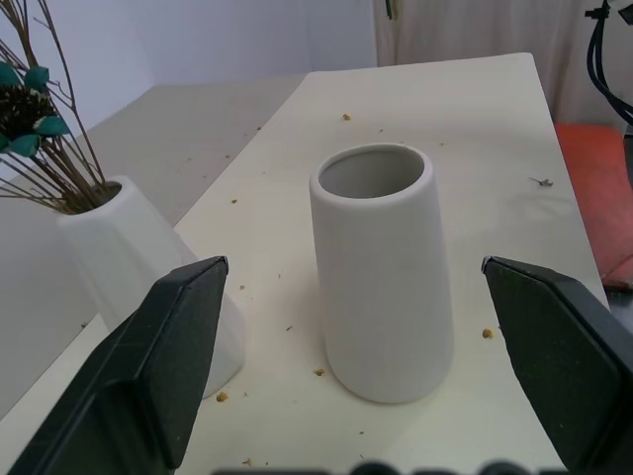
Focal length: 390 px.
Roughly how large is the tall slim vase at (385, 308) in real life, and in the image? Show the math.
Real span ~ 13.9 cm
Edges: (368, 146), (396, 401)
Span in pixels = sqrt((396 - 368)**2 + (401 - 146)**2) = 257 px
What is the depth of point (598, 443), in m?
0.062
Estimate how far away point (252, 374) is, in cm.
25.4
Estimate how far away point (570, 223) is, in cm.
31.8
